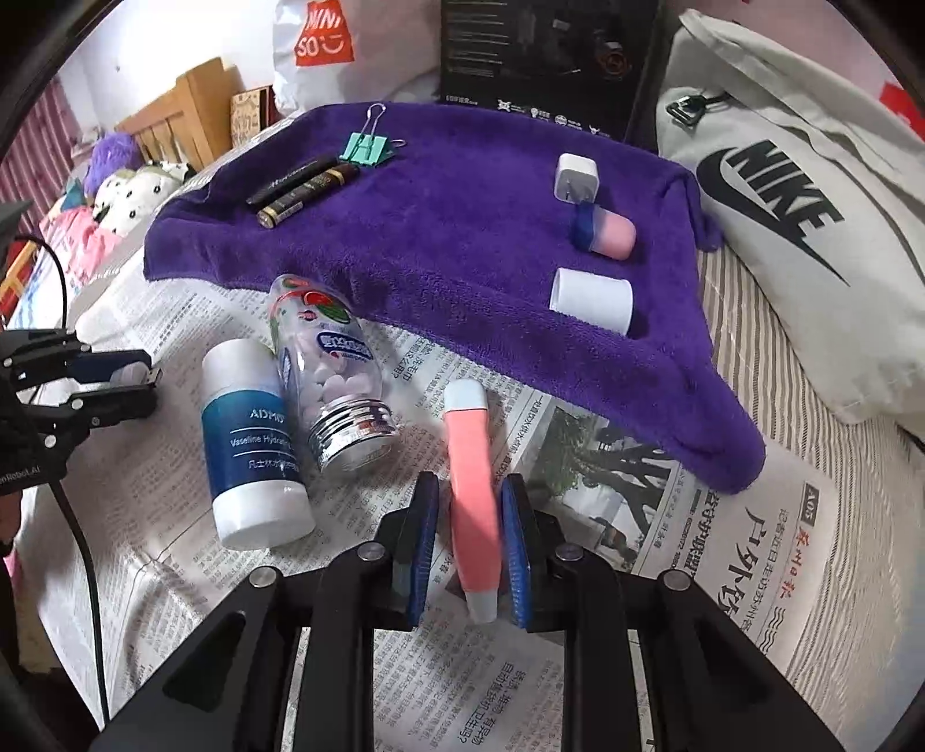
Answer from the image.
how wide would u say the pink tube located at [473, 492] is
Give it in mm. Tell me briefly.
The pink tube located at [473, 492]: about 15 mm.
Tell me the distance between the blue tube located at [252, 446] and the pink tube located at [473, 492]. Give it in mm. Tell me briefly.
About 74 mm apart.
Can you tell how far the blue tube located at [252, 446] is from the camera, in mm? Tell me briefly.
Estimated at 96 mm.
